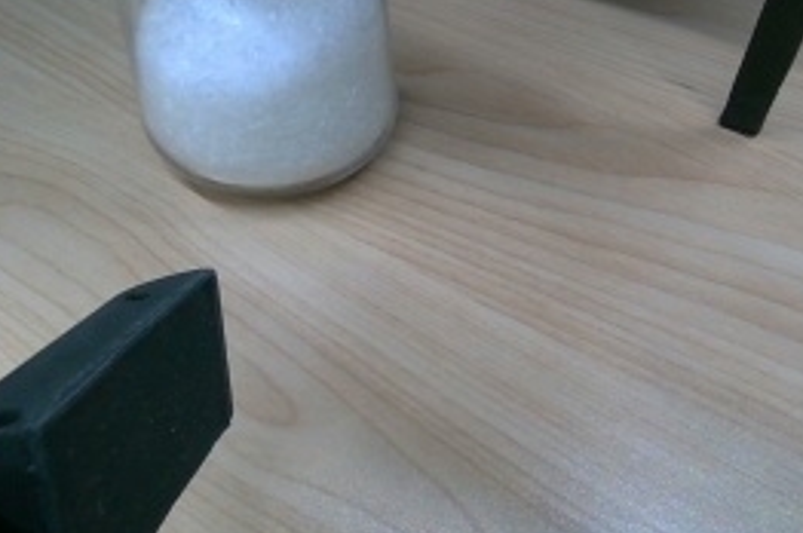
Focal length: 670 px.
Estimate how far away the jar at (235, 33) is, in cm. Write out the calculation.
Physical size ≈ 4.9 cm
Edges: (130, 44), (384, 18)
Apparent size = √((384 - 130)² + (44 - 18)²) = 255 px
Depth = focal length · physical size / apparent size = 670 · 4.9 / 255 = 12.9 cm
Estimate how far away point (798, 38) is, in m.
0.160
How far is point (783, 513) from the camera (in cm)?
10.6
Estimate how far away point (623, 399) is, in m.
0.118
